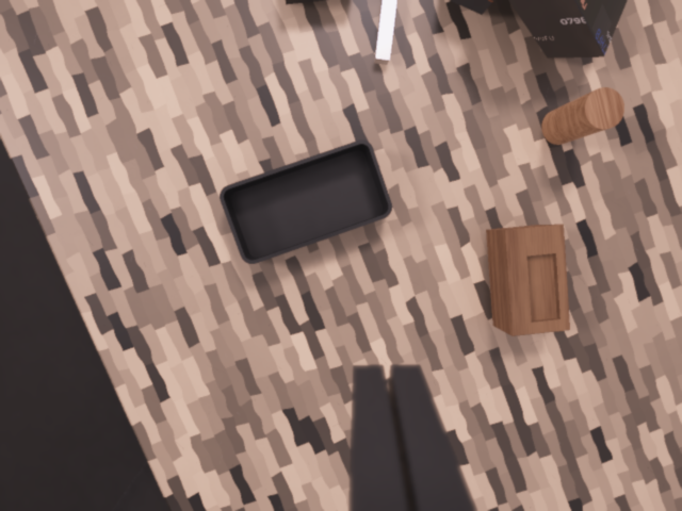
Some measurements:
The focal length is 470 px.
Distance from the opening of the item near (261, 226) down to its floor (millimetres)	27
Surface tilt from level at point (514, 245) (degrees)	0
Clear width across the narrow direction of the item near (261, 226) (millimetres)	50
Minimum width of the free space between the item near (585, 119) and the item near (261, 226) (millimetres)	129
